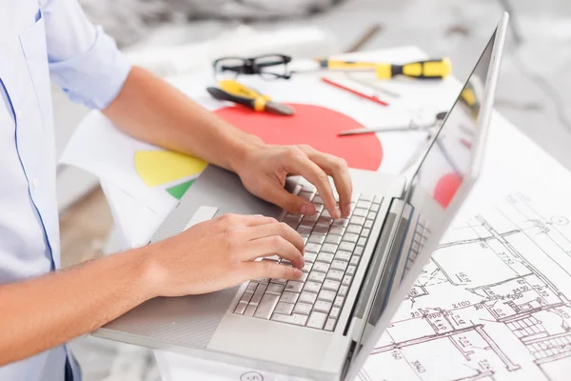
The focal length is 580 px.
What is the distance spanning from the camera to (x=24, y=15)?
734 mm

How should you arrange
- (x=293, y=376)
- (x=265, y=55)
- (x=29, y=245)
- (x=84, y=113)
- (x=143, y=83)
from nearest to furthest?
(x=293, y=376) → (x=29, y=245) → (x=143, y=83) → (x=265, y=55) → (x=84, y=113)

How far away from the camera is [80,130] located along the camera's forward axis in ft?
3.23

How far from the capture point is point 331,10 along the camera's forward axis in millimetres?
2432

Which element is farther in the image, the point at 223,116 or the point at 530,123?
the point at 530,123

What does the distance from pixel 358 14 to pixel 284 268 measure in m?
2.02

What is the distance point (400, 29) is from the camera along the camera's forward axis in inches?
96.3

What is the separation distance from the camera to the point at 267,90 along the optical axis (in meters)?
1.11

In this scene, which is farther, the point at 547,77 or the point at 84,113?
the point at 547,77

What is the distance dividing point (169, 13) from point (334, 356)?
181 cm

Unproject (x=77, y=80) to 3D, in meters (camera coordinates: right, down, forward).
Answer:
(-0.33, -0.17, 0.92)

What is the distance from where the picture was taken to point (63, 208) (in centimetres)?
165

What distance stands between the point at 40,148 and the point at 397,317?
49 cm

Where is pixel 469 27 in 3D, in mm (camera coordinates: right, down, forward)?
(796, -705, 2516)

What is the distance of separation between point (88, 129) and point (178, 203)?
29 centimetres

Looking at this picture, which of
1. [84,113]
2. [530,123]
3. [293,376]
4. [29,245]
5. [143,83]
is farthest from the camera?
[530,123]

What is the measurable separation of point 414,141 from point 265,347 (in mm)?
520

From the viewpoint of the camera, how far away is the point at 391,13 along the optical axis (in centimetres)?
252

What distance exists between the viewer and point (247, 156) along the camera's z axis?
2.76 feet

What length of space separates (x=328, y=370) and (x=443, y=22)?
2.29 metres

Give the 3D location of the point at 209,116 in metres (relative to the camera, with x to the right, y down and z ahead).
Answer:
(-0.12, -0.12, 0.93)

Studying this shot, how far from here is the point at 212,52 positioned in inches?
56.6

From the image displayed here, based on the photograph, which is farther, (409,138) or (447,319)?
(409,138)
